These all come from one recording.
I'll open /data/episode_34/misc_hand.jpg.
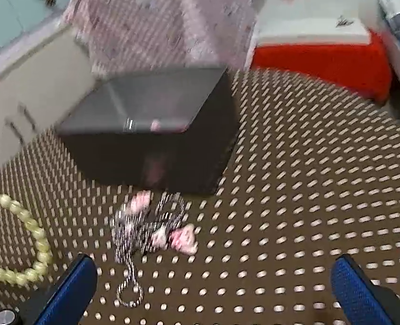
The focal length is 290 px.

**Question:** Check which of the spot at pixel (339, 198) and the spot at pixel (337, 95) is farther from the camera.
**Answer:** The spot at pixel (337, 95).

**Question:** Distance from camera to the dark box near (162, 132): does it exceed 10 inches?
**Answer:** No.

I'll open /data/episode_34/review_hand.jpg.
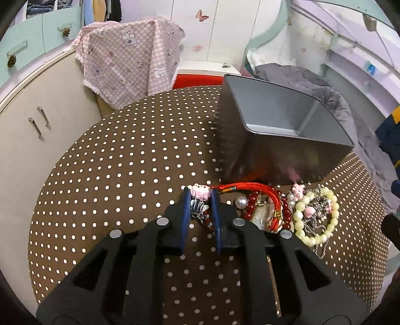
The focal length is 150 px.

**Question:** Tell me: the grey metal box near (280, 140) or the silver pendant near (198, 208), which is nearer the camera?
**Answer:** The grey metal box.

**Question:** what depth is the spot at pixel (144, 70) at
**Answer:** 27.1 inches.

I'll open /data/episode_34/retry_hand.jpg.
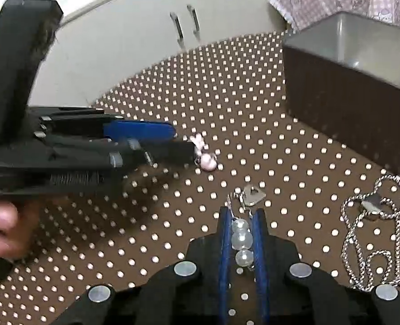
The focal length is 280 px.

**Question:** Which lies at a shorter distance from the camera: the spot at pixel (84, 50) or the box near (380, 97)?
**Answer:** The box near (380, 97).

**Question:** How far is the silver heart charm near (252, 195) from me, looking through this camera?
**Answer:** 7.1 inches.

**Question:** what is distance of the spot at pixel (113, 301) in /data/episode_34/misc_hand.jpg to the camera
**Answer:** 7.2 inches.

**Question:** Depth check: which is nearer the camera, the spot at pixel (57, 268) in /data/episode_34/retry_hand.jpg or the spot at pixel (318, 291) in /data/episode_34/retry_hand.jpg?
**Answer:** The spot at pixel (318, 291) in /data/episode_34/retry_hand.jpg.

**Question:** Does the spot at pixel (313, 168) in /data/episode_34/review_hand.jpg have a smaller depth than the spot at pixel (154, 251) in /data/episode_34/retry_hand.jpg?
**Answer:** Yes.

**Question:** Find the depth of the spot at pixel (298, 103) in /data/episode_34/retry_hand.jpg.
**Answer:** 8.0 inches.

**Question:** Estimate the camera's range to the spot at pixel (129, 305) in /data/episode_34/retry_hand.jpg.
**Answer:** 2.6 inches.

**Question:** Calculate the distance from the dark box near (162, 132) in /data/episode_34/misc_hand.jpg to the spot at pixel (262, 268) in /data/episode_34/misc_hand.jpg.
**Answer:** 4.3 inches.

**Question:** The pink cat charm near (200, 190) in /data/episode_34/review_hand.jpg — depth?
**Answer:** 4.7 inches.

